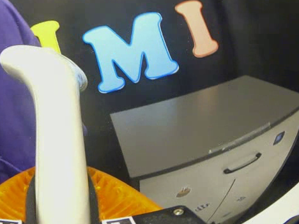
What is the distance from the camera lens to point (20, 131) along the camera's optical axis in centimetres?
28.0

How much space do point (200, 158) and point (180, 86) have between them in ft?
1.829

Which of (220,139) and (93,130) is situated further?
(93,130)

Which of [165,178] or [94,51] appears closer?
[165,178]

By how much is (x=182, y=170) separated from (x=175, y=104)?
276 millimetres

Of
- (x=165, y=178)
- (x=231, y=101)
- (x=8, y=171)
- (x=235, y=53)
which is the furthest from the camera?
(x=235, y=53)

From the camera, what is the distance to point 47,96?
0.119 m

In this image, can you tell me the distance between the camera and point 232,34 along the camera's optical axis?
0.925 metres

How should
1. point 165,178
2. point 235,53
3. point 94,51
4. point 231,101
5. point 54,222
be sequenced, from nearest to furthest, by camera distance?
point 54,222, point 165,178, point 231,101, point 94,51, point 235,53

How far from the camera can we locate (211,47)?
909 millimetres

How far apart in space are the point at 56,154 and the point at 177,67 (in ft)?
2.693

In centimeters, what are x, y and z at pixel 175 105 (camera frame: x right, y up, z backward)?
(7.5, 1.8, -60.2)

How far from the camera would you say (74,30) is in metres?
0.703

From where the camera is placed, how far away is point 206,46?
899 millimetres

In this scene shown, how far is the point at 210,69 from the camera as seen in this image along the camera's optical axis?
3.056ft

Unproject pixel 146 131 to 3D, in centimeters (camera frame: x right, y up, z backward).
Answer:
(-0.5, -5.1, -49.7)

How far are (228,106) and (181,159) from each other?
0.825 ft

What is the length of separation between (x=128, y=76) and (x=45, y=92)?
70.7cm

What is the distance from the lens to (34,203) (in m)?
0.085

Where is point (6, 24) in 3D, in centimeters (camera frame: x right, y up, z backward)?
(-20.7, 15.2, -23.4)

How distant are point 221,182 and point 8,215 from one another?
1.433 ft

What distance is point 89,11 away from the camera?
2.306 feet

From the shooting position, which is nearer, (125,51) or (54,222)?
(54,222)
